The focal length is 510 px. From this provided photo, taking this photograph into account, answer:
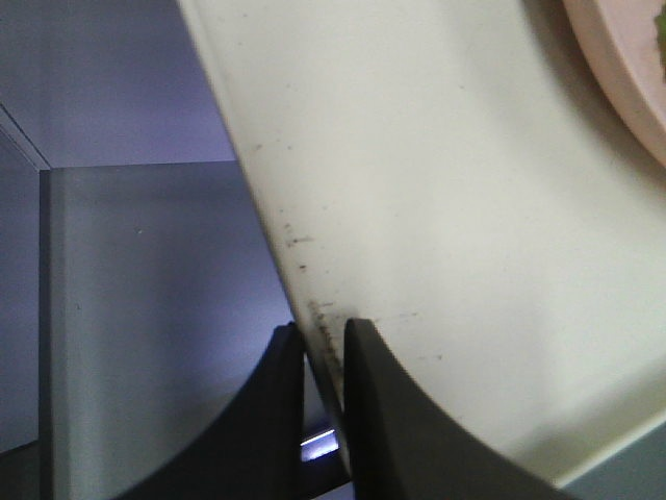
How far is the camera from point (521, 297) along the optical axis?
145mm

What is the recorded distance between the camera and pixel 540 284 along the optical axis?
14.7cm

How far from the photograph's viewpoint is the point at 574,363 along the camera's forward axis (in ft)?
0.484

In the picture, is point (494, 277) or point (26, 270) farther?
point (26, 270)

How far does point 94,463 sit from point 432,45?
38.58 inches

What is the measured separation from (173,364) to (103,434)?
0.534 feet

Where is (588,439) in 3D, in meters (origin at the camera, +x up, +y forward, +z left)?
(-0.060, 0.145, -0.076)

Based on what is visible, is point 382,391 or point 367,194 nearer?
point 382,391

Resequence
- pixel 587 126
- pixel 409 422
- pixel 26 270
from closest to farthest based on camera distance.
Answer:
pixel 409 422 → pixel 587 126 → pixel 26 270

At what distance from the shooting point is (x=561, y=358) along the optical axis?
0.146 meters

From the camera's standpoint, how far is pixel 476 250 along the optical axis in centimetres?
14.2

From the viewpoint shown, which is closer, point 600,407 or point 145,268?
point 600,407

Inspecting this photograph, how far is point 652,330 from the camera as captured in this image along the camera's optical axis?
0.512ft

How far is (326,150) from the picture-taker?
132mm

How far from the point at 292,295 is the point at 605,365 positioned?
96 mm

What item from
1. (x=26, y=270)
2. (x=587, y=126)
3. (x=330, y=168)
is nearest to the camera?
(x=330, y=168)

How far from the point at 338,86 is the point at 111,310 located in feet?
3.077

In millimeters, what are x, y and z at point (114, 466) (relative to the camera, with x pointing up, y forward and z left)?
(-419, 899, 358)

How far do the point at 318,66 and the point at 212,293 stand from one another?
0.909 metres

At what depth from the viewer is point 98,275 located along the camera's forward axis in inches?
38.37

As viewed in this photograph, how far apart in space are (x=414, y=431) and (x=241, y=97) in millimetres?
88

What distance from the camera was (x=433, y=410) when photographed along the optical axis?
0.079 metres

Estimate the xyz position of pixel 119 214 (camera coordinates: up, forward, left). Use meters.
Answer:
(0.025, 1.007, 0.395)
